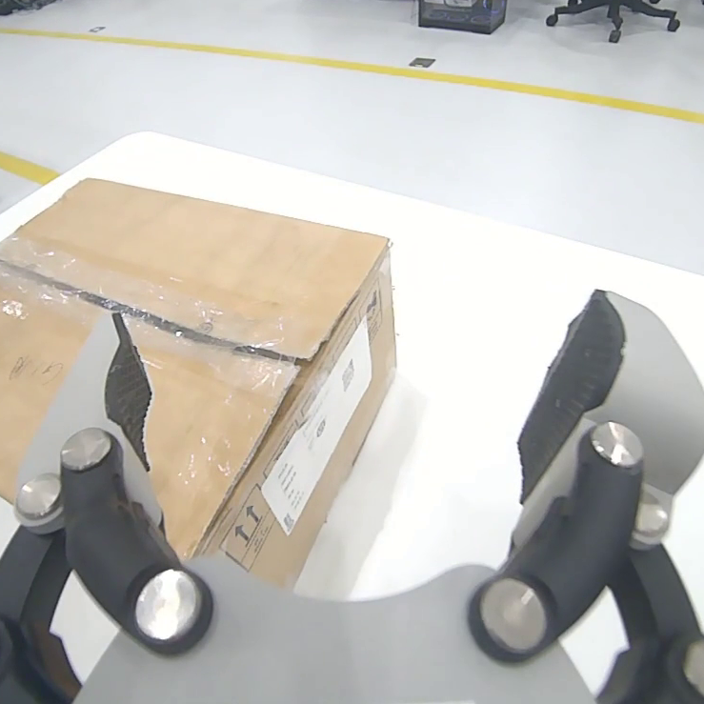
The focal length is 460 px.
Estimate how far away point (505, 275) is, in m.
0.501
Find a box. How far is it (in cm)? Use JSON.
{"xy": [260, 324], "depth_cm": 28.0}
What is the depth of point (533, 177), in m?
1.620
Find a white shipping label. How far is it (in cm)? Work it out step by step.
Position in the image: (307, 452)
Edge pixels: (274, 512), (368, 335)
Apparent span = sqrt((368 - 274)^2 + (512 - 335)^2) = 200 px
Physical span ≈ 12.7 cm
Distance = focal length * physical span / apparent span = 460 * 12.7 / 200 = 29.2 cm
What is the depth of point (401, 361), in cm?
44.5
